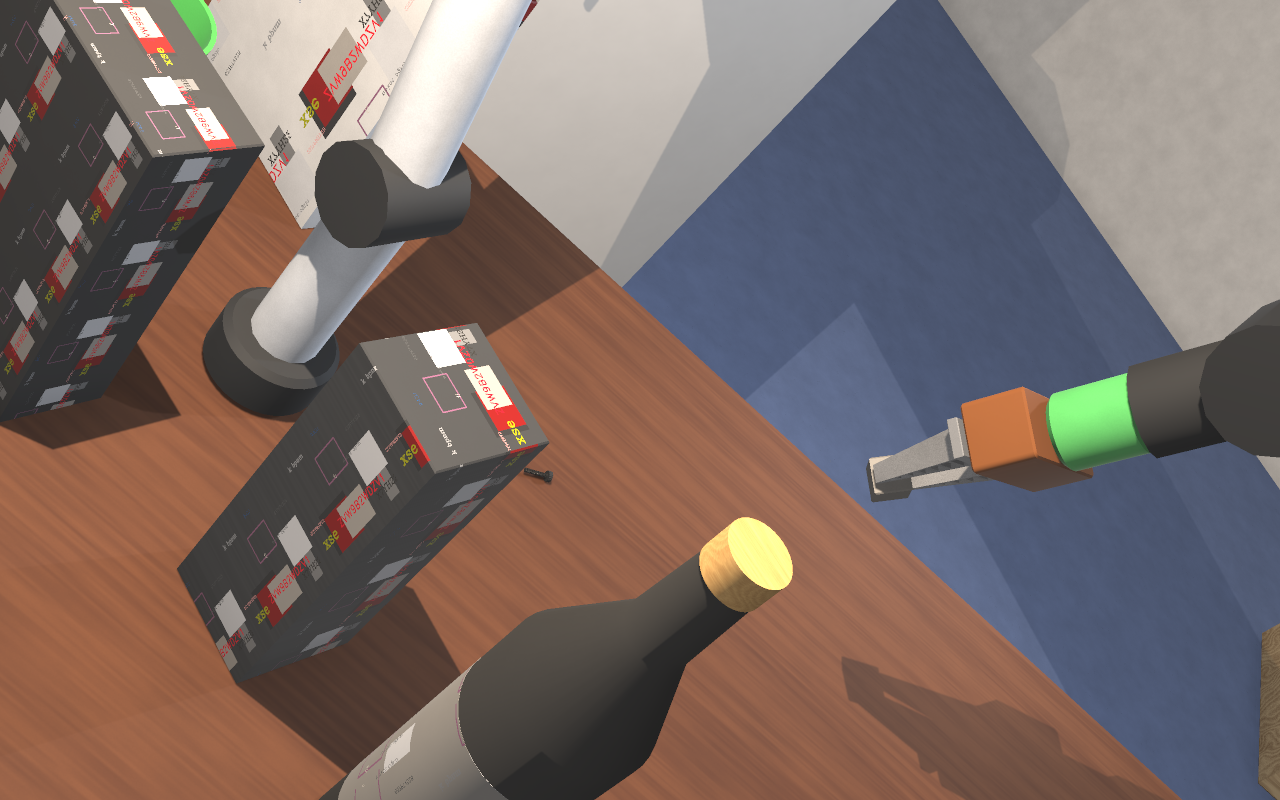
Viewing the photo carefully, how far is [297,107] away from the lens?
92.3 centimetres

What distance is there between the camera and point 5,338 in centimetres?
71.0

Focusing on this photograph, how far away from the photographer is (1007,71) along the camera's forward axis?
3899 mm

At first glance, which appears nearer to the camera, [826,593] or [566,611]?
[566,611]

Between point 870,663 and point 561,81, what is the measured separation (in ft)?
3.492

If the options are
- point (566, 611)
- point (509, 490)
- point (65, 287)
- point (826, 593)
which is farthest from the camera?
point (826, 593)

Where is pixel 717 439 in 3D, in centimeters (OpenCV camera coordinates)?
(5.6, 2.9, 107.6)

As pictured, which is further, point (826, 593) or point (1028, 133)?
point (1028, 133)

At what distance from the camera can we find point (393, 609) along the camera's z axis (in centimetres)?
81.3

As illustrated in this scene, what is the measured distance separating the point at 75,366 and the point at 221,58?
12.21 inches

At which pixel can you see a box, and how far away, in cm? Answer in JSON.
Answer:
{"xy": [359, 496], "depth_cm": 64.4}

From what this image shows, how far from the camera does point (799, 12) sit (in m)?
1.891

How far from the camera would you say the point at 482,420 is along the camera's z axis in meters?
0.644

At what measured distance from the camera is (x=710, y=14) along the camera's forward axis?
185.3 cm

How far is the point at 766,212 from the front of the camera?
9.210ft

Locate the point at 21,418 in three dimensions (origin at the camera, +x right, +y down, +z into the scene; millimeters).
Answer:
(-309, 9, 743)

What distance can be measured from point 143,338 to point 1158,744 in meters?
2.195

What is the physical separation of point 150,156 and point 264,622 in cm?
22.7
